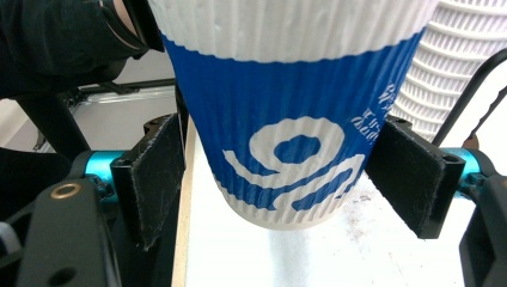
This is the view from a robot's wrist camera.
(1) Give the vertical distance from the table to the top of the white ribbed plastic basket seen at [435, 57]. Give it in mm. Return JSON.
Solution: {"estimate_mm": 114}
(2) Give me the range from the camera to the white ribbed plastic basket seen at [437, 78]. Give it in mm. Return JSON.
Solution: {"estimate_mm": 191}
